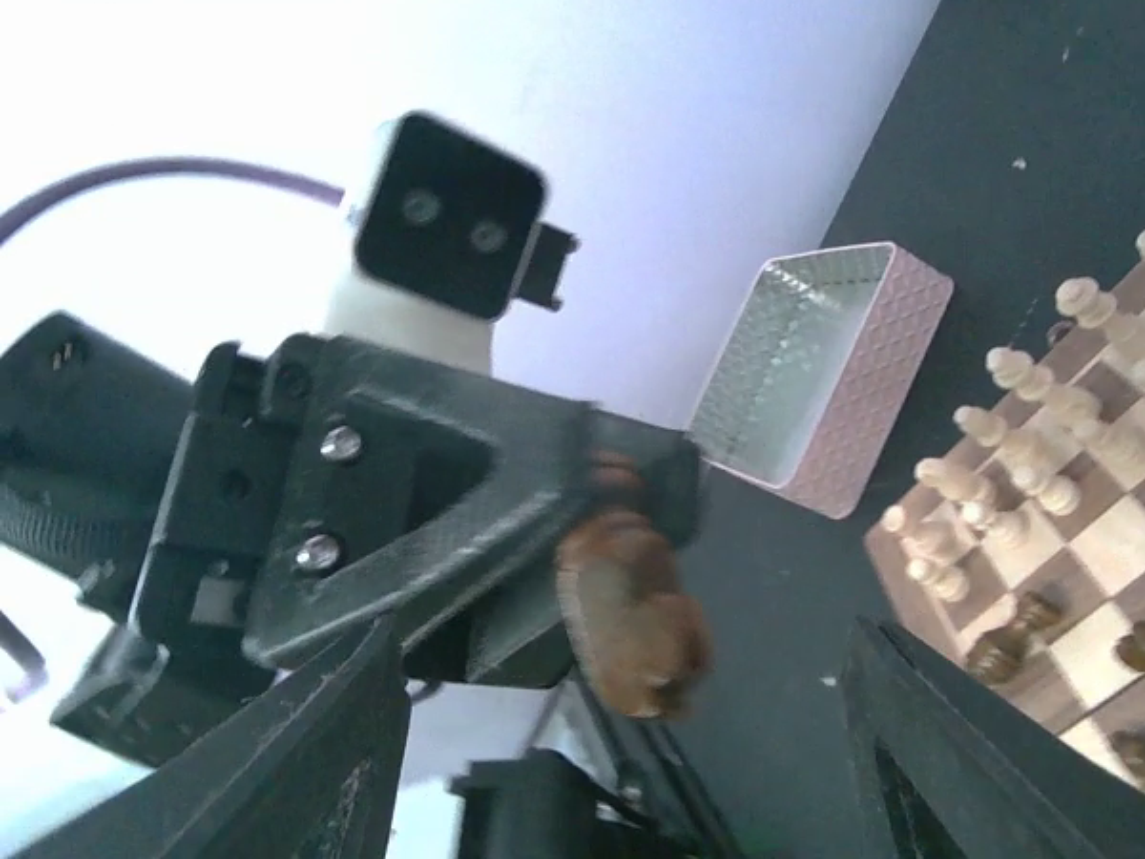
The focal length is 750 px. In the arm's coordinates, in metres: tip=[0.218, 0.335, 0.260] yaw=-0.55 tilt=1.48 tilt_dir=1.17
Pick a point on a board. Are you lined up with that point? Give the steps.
Board: at (1138, 544)
Where the gripper would land if lowered straight down: (624, 663)
Error right in the image: about -0.001 m
Error up in the image: about 0.138 m
Image right, in the arm's axes = (cos(yaw), sin(yaw)) = (cos(-0.55), sin(-0.55)) = (0.853, -0.523)
Image up, in the arm's axes = (-sin(yaw), cos(yaw)) = (0.523, 0.853)
Move = error right * image right + error up * image up = -0.001 * (0.853, -0.523) + 0.138 * (0.523, 0.853) = (0.071, 0.118) m
New position = tip + move = (0.218, 0.335) + (0.071, 0.118) = (0.289, 0.453) m
Distance to move = sqrt(0.071^2 + 0.118^2) = 0.138 m
Lined up (within 0.02 m)? 0.138 >= 0.02, so no
